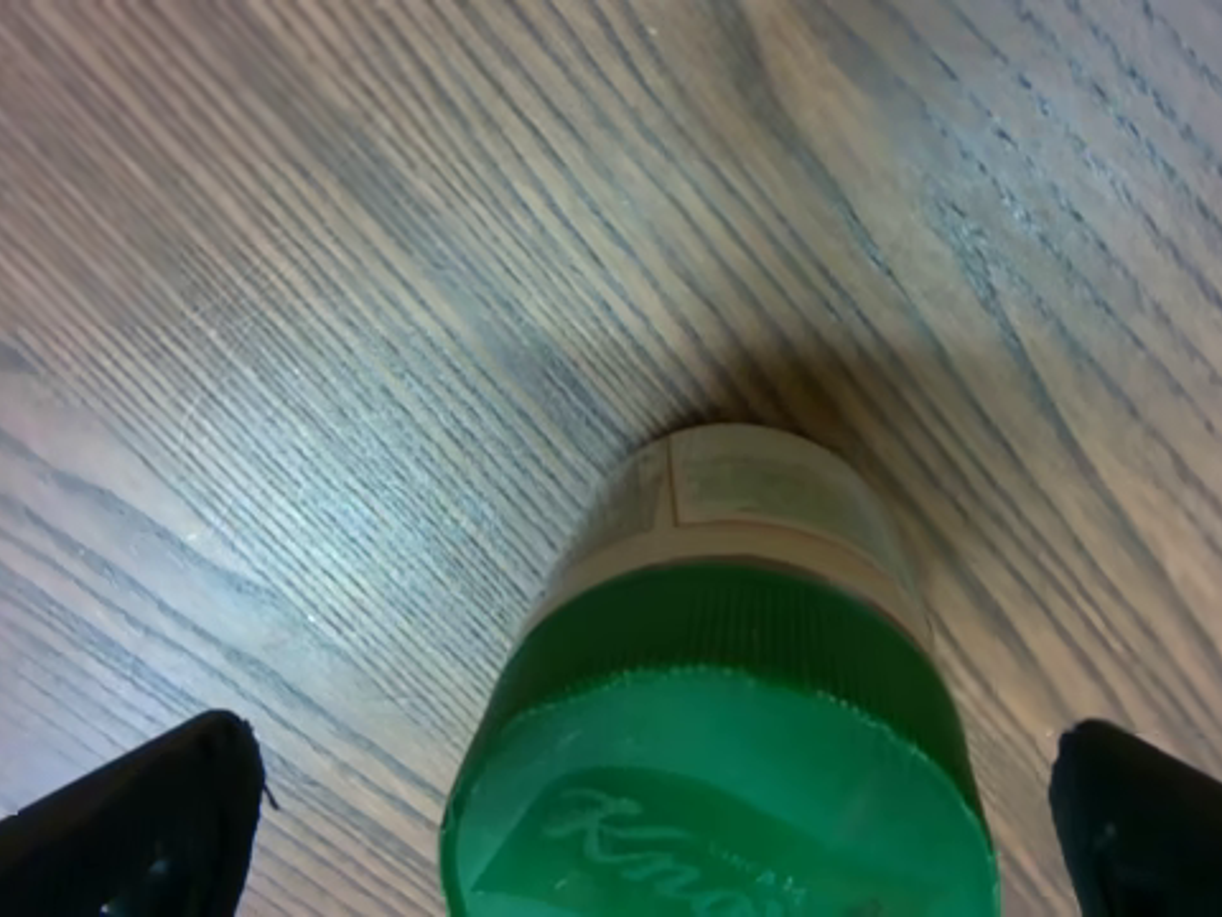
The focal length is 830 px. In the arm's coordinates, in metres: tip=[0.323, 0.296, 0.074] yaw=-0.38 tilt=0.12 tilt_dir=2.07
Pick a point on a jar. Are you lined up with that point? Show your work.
Jar: pixel (714, 689)
Going straight down, the gripper lands at: (660, 758)
Error right in the image ≈ 0.006 m
Error up in the image ≈ 0.014 m
Image right, in the arm's axes = (cos(yaw), sin(yaw)) = (cos(-0.38), sin(-0.38)) = (0.929, -0.371)
Image up, in the arm's axes = (-sin(yaw), cos(yaw)) = (0.371, 0.929)
Move = error right · image right + error up · image up = 0.006 · (0.929, -0.371) + 0.014 · (0.371, 0.929) = (0.011, 0.011) m
New position = tip + move = (0.323, 0.296) + (0.011, 0.011) = (0.334, 0.307) m
Distance to move = √(0.011² + 0.011²) = 0.016 m
Lined up (within 0.02 m)? 0.016 < 0.02, so yes
